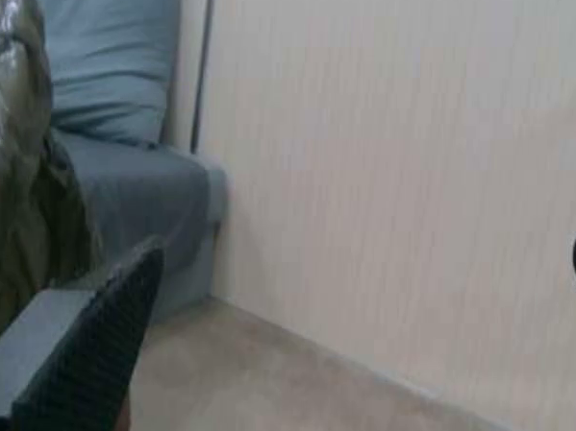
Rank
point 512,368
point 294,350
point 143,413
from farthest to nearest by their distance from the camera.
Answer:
1. point 294,350
2. point 512,368
3. point 143,413

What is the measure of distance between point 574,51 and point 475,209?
303mm

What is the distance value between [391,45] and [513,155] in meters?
0.32

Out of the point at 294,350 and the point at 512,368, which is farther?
the point at 294,350

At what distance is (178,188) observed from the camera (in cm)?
107.6

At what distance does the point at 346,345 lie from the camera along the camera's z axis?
1.18m

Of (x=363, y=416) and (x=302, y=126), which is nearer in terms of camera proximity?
(x=363, y=416)

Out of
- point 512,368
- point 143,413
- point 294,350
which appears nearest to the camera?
point 143,413

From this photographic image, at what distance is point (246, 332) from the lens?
1.20 m

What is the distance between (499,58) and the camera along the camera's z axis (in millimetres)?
949

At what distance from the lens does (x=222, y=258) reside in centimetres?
132.6

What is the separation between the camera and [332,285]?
1183 mm

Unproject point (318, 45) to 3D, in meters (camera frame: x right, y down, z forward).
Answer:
(0.076, -0.304, 1.134)

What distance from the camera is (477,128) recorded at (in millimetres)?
985

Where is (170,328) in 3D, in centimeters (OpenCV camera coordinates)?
(-27.8, 20.6, 114.6)

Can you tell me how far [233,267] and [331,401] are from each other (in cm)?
44.1

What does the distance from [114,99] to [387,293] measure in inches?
28.96

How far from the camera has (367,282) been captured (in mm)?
1137

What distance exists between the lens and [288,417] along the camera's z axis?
0.92 meters

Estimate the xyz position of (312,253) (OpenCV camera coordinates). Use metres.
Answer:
(0.064, 0.075, 1.200)

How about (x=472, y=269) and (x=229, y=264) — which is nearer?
(x=472, y=269)

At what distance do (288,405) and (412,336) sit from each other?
1.109 feet

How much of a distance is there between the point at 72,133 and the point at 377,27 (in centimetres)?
72.5
